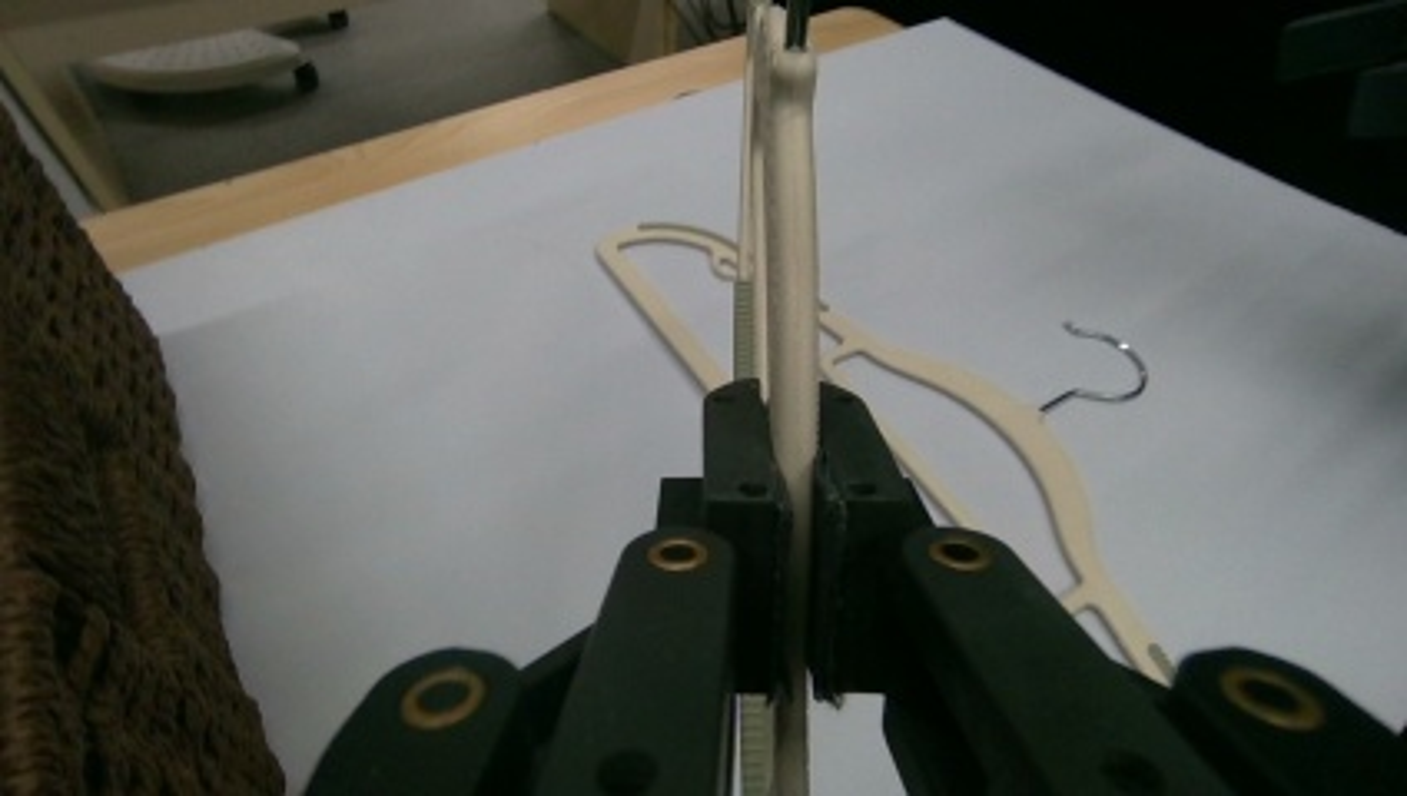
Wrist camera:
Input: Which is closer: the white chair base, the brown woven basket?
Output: the brown woven basket
